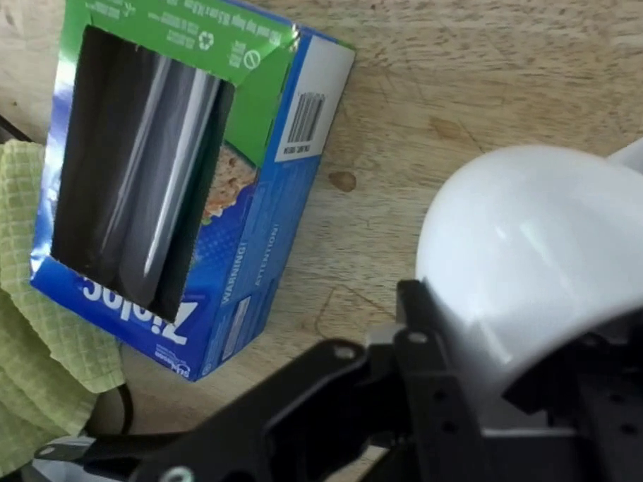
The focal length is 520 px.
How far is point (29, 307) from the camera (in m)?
0.36
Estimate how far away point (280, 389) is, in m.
0.10
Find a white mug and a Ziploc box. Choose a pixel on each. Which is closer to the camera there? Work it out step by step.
White mug: pixel (566, 249), depth ≈ 12.4 cm
Ziploc box: pixel (155, 212), depth ≈ 29.9 cm
Depths: 12.4 < 29.9
Closer: white mug
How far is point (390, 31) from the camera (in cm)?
28.3
